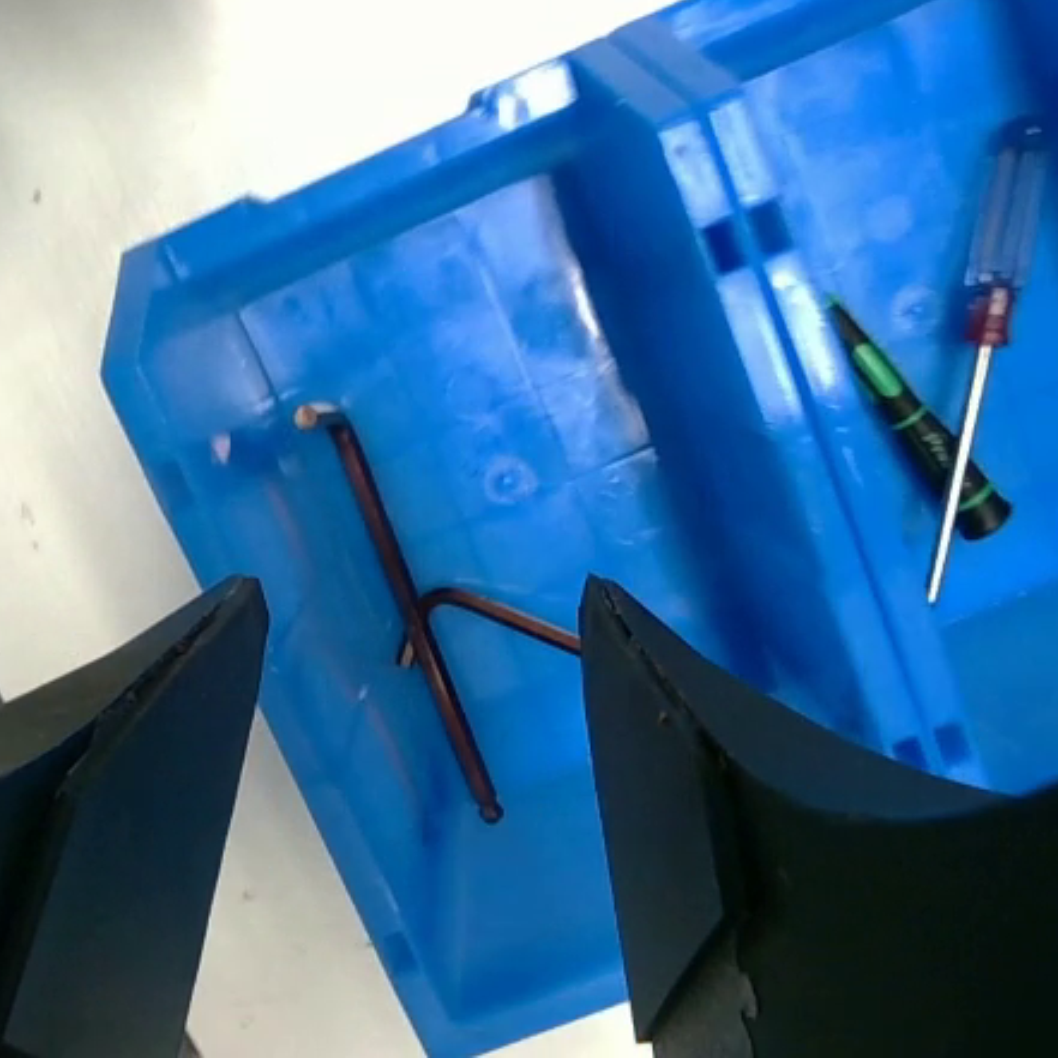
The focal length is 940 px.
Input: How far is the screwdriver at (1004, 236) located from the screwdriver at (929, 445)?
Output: 71 millimetres
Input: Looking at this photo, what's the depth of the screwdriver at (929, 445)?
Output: 314 millimetres
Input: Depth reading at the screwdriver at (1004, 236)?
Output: 305 millimetres
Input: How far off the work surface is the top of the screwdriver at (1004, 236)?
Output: 21 millimetres
